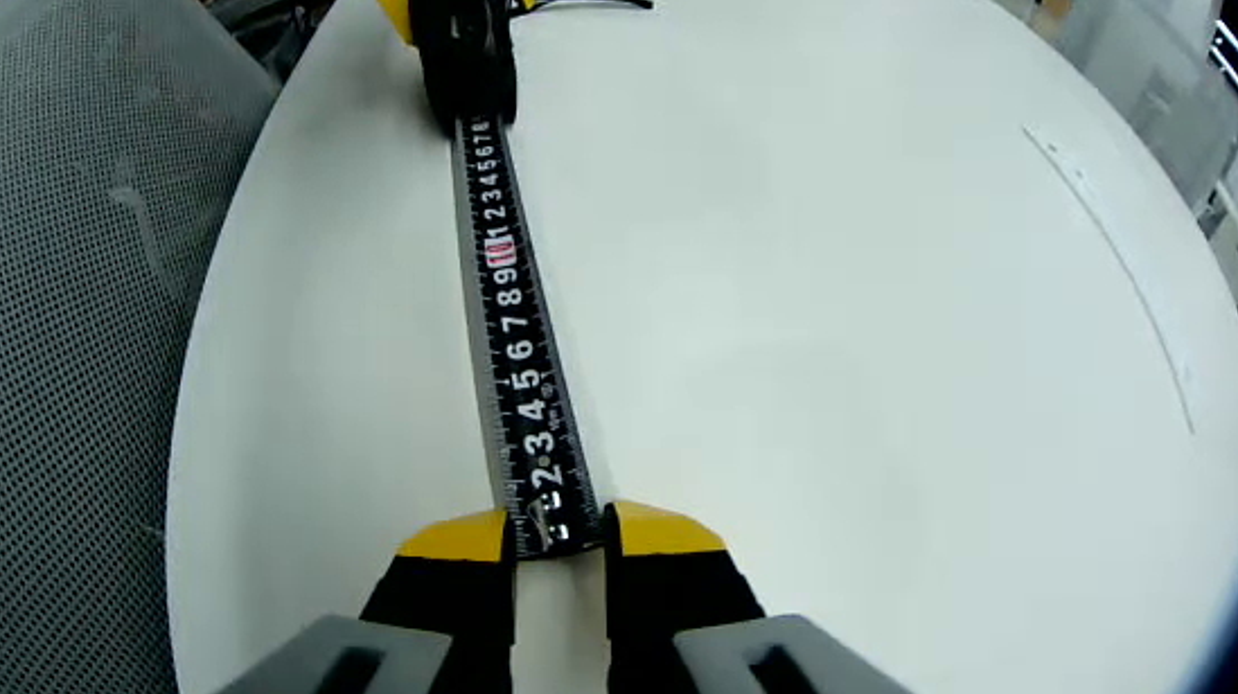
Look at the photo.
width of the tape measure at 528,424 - 2.7 cm
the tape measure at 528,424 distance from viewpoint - 13.0 cm
